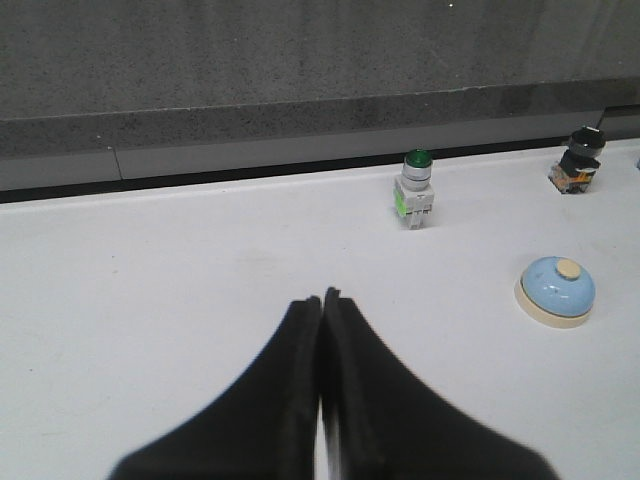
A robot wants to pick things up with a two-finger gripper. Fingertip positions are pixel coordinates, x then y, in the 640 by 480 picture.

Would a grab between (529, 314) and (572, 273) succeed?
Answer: Yes

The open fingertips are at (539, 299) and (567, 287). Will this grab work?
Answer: No

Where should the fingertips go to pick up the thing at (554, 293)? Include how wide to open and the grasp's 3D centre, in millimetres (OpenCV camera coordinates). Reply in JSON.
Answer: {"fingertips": [[515, 308], [601, 292]], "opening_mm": 85, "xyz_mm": [207, 71, 427]}

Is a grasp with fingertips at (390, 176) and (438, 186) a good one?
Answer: Yes

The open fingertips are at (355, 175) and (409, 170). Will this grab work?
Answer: No

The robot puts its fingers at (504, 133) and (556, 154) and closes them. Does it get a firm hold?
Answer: No

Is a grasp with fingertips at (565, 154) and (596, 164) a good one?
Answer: No

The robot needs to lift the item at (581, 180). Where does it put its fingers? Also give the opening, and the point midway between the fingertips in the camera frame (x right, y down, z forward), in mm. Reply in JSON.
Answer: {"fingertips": [[552, 149], [610, 169]], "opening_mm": 61, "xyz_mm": [284, -64, 540]}

